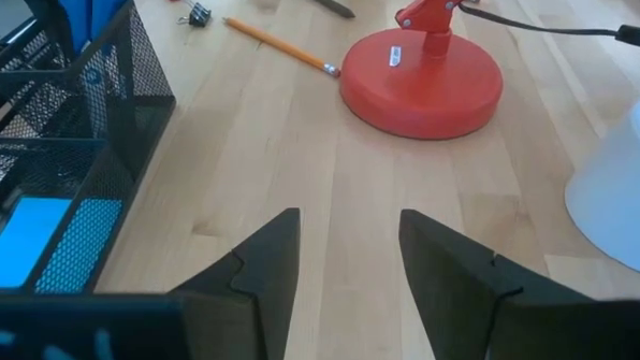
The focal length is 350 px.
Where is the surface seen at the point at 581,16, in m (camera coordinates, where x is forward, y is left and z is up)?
(0.432, -0.323, 0.201)

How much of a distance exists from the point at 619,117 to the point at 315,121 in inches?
10.60

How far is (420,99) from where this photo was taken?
29.0 cm

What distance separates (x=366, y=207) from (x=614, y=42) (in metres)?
0.37

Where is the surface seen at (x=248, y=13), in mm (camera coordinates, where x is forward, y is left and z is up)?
(449, 92, 214)

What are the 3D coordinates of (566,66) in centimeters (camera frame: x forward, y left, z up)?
(36.3, -25.5, 11.8)

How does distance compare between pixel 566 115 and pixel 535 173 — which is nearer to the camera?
pixel 535 173

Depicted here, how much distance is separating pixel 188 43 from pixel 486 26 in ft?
1.16

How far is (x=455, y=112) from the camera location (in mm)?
283

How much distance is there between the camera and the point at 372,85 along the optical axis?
30.4 centimetres

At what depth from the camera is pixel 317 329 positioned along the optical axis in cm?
19.7

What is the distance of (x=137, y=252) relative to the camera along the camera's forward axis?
22.9cm

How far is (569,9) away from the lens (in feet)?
1.46

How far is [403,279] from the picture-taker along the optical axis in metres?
0.21

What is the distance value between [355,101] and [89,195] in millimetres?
213

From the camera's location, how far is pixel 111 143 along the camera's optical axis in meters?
0.24

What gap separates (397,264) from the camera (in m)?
0.22

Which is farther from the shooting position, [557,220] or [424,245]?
[557,220]

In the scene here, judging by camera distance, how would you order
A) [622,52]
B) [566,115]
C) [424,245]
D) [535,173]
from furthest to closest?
1. [622,52]
2. [566,115]
3. [535,173]
4. [424,245]

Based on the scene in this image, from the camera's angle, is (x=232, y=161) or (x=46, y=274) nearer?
(x=46, y=274)

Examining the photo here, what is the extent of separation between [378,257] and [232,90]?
0.710 ft

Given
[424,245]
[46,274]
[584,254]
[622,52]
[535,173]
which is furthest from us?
[622,52]

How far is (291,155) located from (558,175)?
20.6cm
